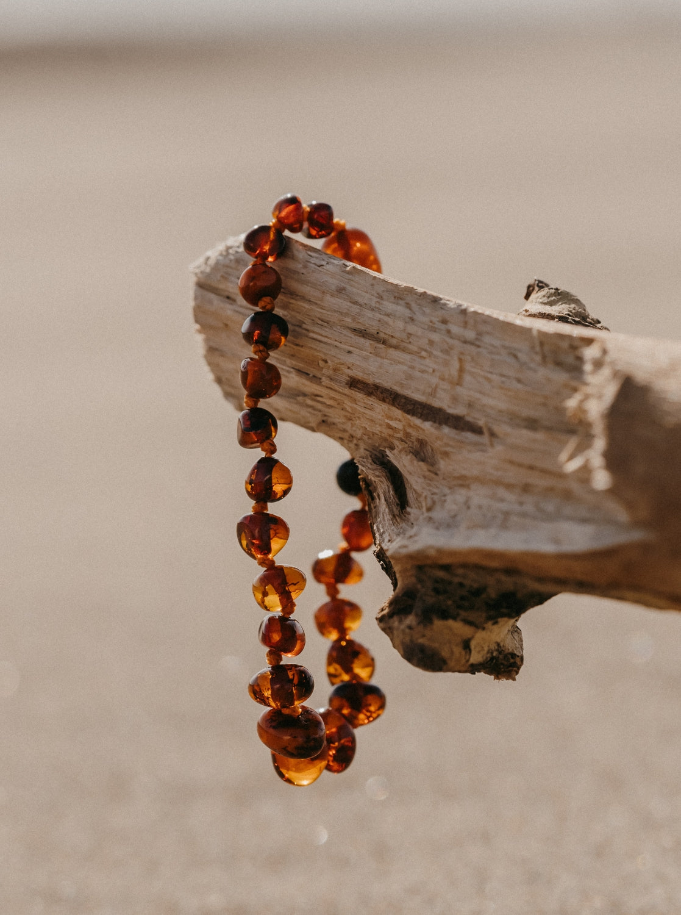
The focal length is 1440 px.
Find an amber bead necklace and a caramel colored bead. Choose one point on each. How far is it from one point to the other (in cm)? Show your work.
Amber bead necklace: at (269, 532), depth ≈ 16.4 cm
Caramel colored bead: at (338, 740), depth ≈ 17.3 cm
Gap across the image ≈ 2.7 cm
Depth gap = 17.3 − 16.4 = 0.9 cm
Total distance = √(gap across the image² + depth gap²) = √(2.7² + 0.9²) = 2.8 cm
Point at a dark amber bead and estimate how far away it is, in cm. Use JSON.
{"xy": [292, 733], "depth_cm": 16.4}
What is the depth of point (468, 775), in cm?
22.5
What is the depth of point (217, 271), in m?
0.17
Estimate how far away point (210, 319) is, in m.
0.17
